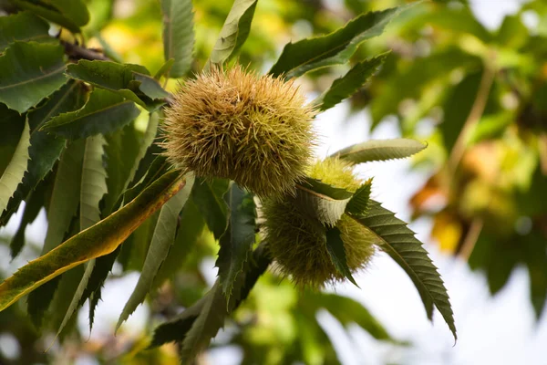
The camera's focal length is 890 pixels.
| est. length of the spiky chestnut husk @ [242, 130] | 74 millimeters |
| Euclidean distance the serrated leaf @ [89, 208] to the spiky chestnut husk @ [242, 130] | 105 millimeters |
